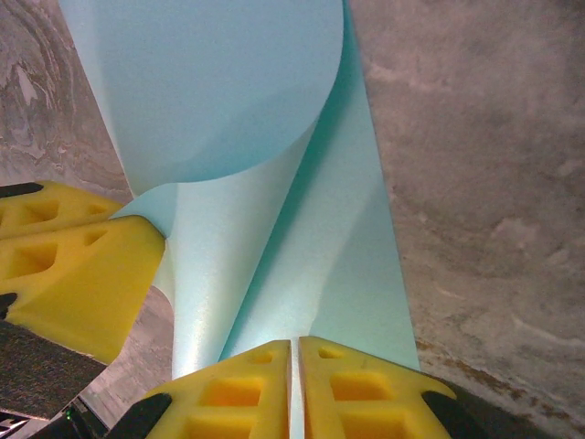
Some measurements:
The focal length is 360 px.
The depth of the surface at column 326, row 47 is 2.4 inches.
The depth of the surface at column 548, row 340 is 2.1 inches.
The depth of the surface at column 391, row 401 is 2.4 inches.
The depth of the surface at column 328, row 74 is 2.4 inches.
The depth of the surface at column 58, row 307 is 3.3 inches.
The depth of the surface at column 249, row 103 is 3.0 inches.
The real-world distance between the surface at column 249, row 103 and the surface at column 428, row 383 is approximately 2.6 inches.
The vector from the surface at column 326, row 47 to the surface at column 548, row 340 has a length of 2.3 inches.
